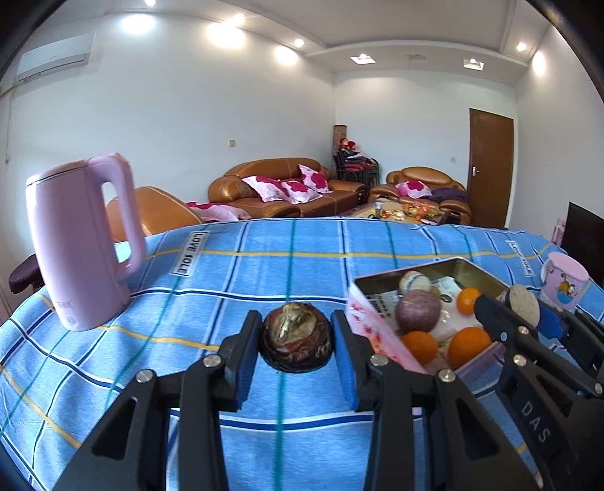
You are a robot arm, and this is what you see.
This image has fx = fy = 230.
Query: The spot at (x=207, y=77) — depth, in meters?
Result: 1.834
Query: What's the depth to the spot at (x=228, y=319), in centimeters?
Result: 24.7
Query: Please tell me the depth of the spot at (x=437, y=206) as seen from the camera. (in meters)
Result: 2.586
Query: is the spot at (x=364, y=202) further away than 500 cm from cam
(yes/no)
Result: No
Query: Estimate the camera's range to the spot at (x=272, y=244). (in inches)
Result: 13.6
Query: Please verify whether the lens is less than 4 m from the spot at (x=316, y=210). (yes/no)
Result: Yes
